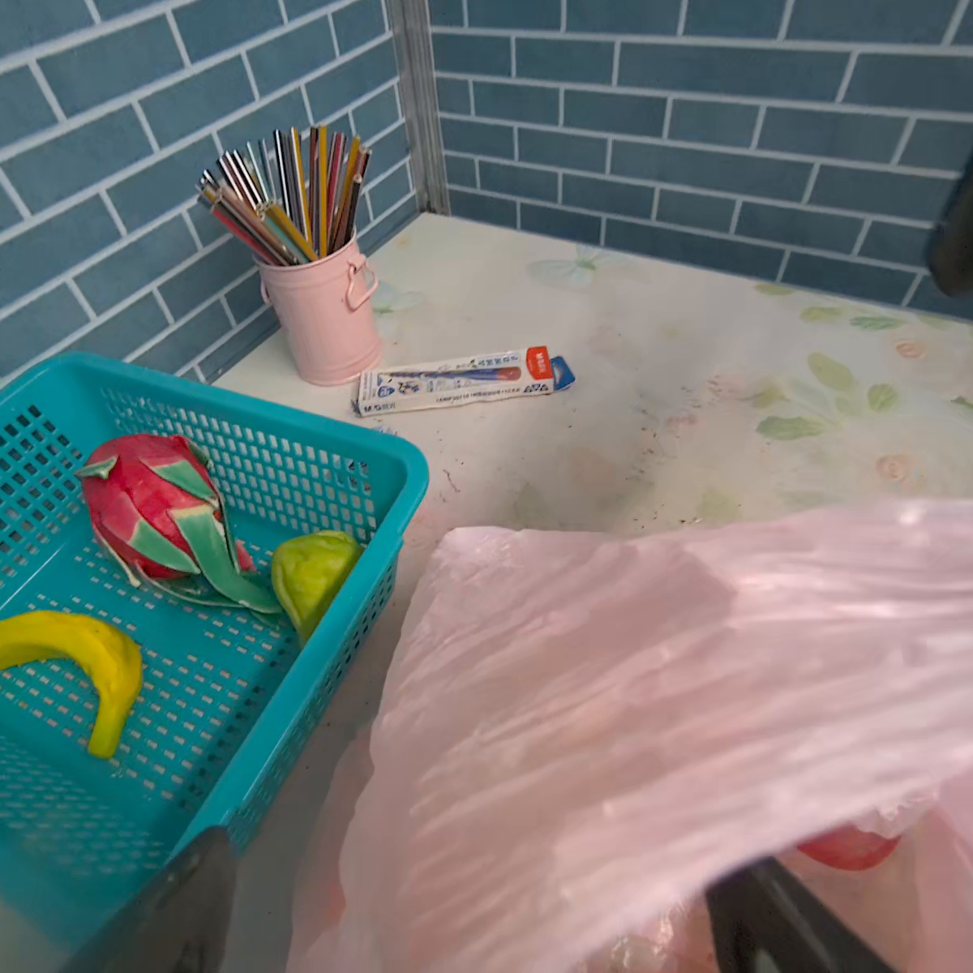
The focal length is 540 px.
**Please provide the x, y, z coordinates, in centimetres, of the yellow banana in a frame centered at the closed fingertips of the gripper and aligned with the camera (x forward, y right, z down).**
(27.0, -28.7, 1.4)

